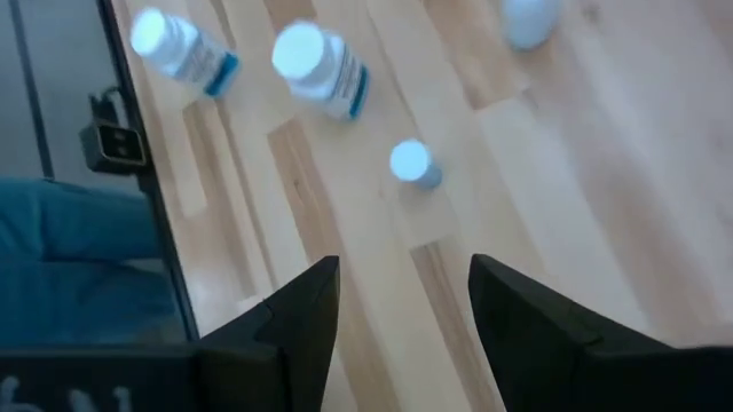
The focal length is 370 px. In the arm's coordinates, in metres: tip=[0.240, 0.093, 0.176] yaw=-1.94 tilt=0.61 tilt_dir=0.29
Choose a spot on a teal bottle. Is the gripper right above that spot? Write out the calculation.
Teal bottle: at (412, 163)
Where the gripper would land: (485, 260)
Offset right in the image ≈ -0.035 m
Offset up in the image ≈ 0.064 m
Image right, in the arm's axes = (cos(yaw), sin(yaw)) = (cos(-1.94), sin(-1.94)) = (-0.361, -0.933)
Image up, in the arm's axes = (-sin(yaw), cos(yaw)) = (0.933, -0.361)
Move = offset right · image right + offset up · image up = -0.035 · (-0.361, -0.933) + 0.064 · (0.933, -0.361) = (0.072, 0.010) m
Target = tip + move = (0.240, 0.093) + (0.072, 0.010) = (0.312, 0.103) m
Length of the move = √(0.072² + 0.010²) = 0.073 m
Lined up (within 0.02 m)? 0.073 ≥ 0.02, so no
